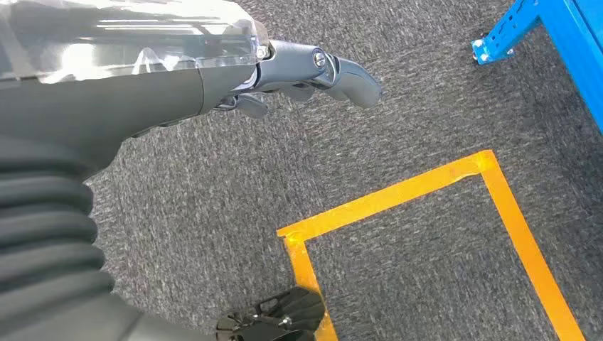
[request] Estimate the camera's range to the yellow tape @ (399,196).
[reply] 55.0 centimeters.
[request] Distance of the surface at (219,230) relative to the yellow tape @ (399,196)?
[reply] 32.7 centimeters.
[request] Let me know the depth of the surface at (468,44).
[reply] 60.2 centimeters.
[request] Estimate the distance from the camera to the surface at (541,268).
[reply] 52.3 centimeters.
[request] Give the depth of the surface at (391,63) relative to the camera.
[reply] 59.7 centimeters.
